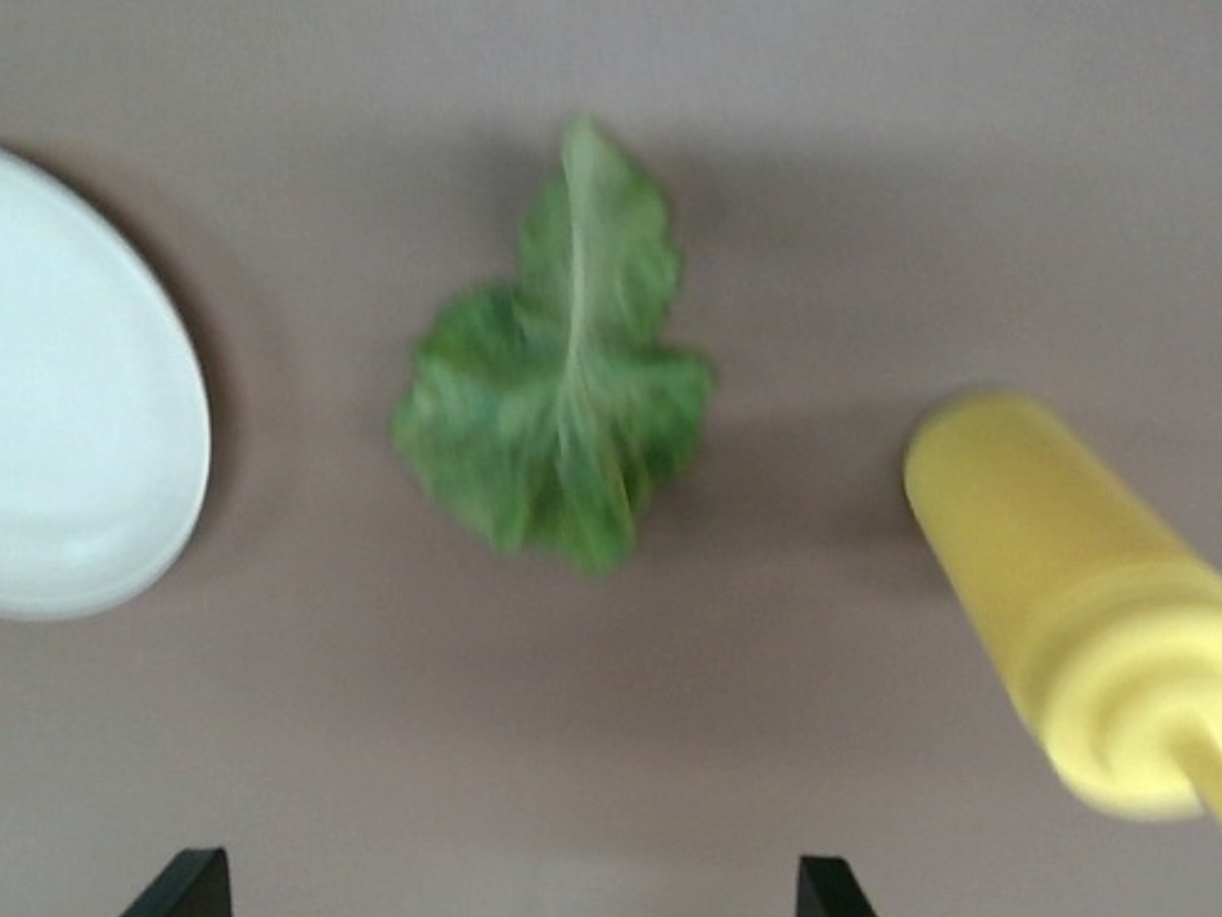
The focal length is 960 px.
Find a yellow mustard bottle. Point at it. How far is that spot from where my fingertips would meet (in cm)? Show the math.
Where the fingertips would meet: at (523, 878), depth ≈ 16.4 cm
Yellow mustard bottle: at (1146, 679), depth ≈ 23.4 cm
Ahead = object depth − fingertip depth = 23.4 − 16.4 = 7.0 cm
Right of the fingertips ≈ 14.8 cm
Down from the fingertips ≈ -2.3 cm
Straight-line distance = √(ahead² + right² + down²) = √(7.0² + 14.8² + (-2.3)²) = 16.5 cm
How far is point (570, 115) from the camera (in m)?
0.340
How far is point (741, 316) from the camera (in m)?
0.367
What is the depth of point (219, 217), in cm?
36.4
